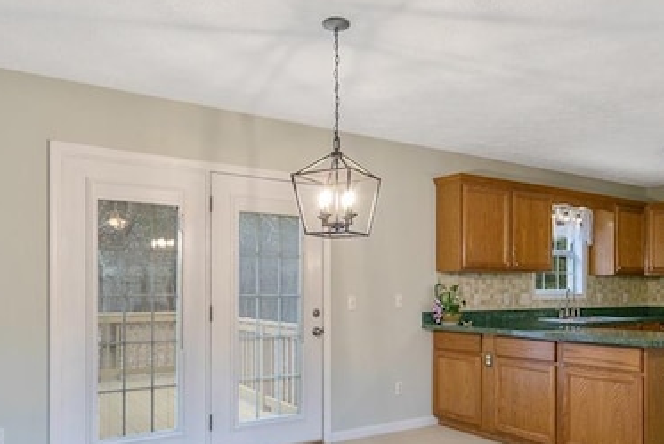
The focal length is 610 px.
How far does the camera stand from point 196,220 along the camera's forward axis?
4.20 m

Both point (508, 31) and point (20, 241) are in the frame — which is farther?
point (20, 241)

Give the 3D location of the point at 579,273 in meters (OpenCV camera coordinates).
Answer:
(2.76, 0.58, 6.60)

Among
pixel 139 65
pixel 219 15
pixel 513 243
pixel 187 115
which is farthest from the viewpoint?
pixel 513 243

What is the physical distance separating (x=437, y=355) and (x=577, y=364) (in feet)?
4.70

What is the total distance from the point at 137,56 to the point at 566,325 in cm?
431

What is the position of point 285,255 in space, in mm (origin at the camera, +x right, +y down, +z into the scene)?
(-335, 261, 4554)

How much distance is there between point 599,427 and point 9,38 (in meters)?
4.04

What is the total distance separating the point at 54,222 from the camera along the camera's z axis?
3.73 meters

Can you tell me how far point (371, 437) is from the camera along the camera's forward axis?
4.69 m

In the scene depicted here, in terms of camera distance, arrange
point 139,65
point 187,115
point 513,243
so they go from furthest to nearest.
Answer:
point 513,243, point 187,115, point 139,65

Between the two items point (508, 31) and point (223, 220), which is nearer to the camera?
point (508, 31)

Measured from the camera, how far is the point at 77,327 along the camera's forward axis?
12.3 feet

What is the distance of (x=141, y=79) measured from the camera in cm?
382

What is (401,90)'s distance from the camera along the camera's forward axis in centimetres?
389

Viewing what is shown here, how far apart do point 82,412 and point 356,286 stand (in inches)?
84.4

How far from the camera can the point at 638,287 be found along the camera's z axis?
7.12m

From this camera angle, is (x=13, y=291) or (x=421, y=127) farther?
(x=421, y=127)

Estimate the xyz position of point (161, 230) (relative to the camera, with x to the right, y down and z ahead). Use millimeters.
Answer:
(-1102, 70, 4069)

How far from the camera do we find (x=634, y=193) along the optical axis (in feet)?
23.2

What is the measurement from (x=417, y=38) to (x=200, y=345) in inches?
94.7

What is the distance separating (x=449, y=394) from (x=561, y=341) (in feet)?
4.18

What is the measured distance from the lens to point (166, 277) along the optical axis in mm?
4062
